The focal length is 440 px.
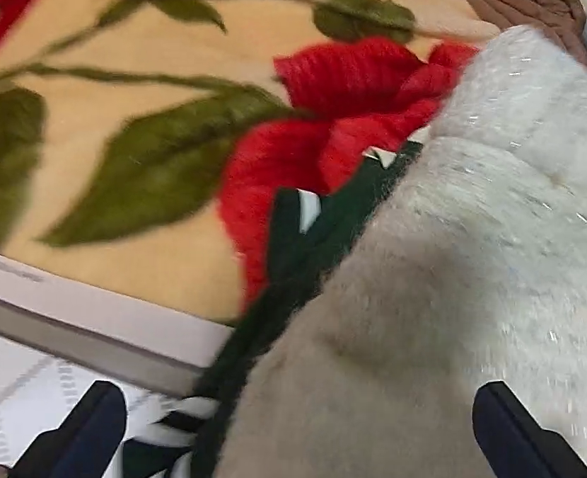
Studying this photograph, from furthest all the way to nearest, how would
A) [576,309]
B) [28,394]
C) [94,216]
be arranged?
[94,216] → [28,394] → [576,309]

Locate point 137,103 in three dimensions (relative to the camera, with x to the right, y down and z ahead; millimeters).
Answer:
(-140, -124, 360)

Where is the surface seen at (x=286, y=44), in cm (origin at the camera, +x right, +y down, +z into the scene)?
(-0.7, -20.6, 42.6)

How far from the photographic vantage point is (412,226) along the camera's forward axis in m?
0.143

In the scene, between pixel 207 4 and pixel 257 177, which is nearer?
pixel 257 177

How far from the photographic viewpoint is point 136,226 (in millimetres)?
303

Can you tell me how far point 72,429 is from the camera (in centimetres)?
8.2

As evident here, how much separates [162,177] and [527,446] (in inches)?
12.09

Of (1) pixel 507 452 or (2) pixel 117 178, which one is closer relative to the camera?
(1) pixel 507 452

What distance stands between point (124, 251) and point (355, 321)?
20.5 centimetres

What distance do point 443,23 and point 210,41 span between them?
30.2 cm

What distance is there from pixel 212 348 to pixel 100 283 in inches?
3.59

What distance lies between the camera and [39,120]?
0.338 metres

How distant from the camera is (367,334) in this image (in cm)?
14.2

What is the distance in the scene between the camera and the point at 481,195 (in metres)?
0.137

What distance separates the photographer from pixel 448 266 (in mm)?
140

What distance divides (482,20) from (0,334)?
638 millimetres

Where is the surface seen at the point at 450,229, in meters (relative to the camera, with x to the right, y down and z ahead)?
(0.053, -0.004, 0.139)

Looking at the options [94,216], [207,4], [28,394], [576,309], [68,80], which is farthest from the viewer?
[207,4]

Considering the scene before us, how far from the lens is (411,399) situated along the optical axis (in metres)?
0.132

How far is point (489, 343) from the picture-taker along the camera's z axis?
0.136 meters

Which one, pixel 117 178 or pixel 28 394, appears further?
pixel 117 178

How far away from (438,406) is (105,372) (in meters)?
0.207
